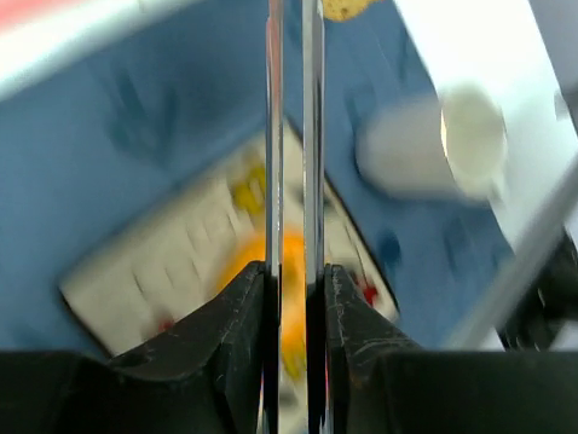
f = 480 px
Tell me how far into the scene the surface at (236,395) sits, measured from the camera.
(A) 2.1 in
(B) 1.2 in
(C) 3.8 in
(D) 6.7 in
C
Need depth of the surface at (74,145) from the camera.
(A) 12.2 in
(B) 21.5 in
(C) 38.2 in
A
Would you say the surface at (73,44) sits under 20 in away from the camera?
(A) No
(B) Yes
B
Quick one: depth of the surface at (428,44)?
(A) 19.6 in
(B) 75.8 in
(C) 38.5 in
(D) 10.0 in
A
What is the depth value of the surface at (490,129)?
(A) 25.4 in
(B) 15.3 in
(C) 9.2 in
B
